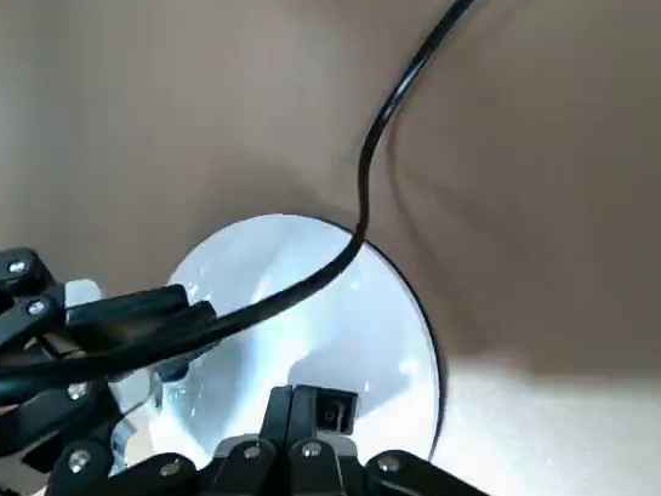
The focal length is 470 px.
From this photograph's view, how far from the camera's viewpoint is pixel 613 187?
6.20 inches

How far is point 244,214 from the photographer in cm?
21.8

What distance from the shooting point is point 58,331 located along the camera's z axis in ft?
0.457

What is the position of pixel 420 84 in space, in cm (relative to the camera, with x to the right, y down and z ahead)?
(3.6, -6.6, 19.0)

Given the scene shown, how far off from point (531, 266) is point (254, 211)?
0.120 m

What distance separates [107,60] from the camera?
272mm

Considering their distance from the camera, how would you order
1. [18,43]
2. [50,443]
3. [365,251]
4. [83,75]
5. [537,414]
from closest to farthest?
[50,443]
[537,414]
[365,251]
[83,75]
[18,43]

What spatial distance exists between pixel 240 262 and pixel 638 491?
16.1cm

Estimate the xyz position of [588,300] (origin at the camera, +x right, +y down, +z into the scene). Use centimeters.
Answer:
(8.6, 1.7, 15.6)

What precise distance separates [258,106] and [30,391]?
0.156 m

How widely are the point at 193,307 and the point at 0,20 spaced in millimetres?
314

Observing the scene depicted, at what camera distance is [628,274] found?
0.153m

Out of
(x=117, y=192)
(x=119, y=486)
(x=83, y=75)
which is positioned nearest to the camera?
(x=119, y=486)

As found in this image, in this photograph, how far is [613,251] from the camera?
155mm

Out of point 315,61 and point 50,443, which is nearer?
point 50,443

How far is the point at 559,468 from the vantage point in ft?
0.507

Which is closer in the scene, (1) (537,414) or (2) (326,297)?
(1) (537,414)

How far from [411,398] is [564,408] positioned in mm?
50

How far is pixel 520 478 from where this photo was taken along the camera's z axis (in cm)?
15.9

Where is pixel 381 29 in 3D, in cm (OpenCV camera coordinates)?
(2.2, -9.3, 20.0)

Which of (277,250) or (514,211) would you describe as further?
(277,250)

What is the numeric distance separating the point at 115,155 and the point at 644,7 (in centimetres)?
24.9

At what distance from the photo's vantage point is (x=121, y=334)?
0.146 meters
